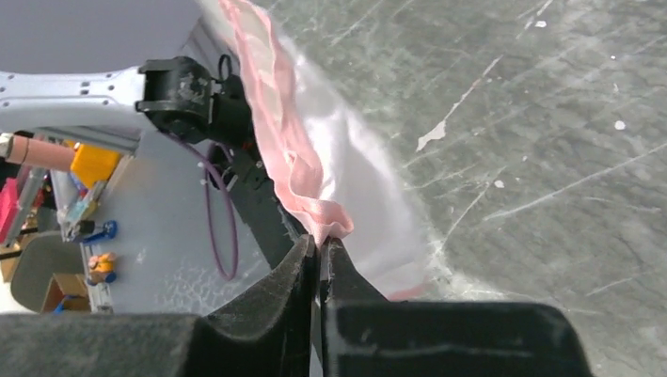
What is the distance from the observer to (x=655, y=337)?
0.26 meters

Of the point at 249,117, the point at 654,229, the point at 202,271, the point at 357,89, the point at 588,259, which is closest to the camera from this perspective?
the point at 654,229

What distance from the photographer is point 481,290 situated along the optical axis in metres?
0.34

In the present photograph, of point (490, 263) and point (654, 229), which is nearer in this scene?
point (654, 229)

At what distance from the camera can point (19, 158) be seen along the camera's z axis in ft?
2.80

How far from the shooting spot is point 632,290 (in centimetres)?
27.1

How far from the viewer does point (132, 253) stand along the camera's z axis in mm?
752

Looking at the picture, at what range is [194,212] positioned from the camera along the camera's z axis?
640 millimetres

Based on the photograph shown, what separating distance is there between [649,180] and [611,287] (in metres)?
0.08

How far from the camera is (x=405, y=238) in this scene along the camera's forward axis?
0.39 m

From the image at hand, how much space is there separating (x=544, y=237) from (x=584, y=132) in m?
0.09

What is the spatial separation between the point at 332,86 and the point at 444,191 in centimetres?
20.3

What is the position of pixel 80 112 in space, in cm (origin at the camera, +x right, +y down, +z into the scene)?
(-29.5, -8.9, 47.7)

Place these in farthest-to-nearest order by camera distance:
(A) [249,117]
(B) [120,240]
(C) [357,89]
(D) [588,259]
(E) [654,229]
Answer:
(B) [120,240] → (A) [249,117] → (C) [357,89] → (D) [588,259] → (E) [654,229]

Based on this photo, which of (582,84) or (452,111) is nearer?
(582,84)

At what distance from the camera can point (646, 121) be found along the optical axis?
284mm

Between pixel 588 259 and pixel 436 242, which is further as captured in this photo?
pixel 436 242

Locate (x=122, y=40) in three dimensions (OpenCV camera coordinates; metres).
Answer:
(-0.362, -0.253, 0.702)

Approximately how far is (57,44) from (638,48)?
767 mm

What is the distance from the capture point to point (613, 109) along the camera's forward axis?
29.9cm

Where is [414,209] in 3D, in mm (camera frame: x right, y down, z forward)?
(78, 20, 392)

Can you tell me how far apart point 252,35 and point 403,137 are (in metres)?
0.23

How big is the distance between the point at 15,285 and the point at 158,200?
87.5 centimetres
